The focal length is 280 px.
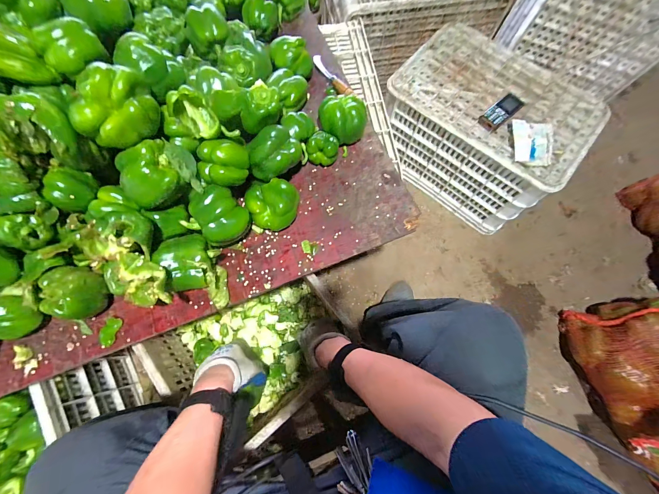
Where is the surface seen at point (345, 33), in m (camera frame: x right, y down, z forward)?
(0.040, -0.540, 0.701)

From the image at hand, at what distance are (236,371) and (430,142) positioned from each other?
742 mm

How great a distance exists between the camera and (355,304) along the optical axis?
82.6 centimetres

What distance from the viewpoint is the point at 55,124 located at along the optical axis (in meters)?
0.359

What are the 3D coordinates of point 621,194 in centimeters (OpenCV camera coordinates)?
(101.8, -18.4, 96.8)

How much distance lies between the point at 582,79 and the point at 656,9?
0.181 meters

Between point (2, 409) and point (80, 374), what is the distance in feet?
0.371

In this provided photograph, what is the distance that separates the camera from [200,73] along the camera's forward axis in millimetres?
448

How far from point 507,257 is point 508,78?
20.23 inches

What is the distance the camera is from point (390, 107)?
0.793 metres

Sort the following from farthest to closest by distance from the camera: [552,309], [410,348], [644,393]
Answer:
1. [552,309]
2. [644,393]
3. [410,348]

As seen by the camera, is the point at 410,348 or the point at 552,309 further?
the point at 552,309

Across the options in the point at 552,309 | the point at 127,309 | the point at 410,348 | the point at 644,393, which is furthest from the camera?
the point at 552,309

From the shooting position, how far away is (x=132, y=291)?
0.418m

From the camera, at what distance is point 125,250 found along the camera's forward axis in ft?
1.390

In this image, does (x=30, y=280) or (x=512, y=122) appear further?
(x=512, y=122)

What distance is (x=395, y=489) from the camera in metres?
0.293

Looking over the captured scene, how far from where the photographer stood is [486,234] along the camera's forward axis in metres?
0.889

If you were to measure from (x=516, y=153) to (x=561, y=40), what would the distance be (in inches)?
15.28

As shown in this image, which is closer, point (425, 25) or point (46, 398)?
point (46, 398)

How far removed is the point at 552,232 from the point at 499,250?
7.28 inches

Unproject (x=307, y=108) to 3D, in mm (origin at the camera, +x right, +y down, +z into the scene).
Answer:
(-49, -308, 615)

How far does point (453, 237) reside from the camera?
904 millimetres
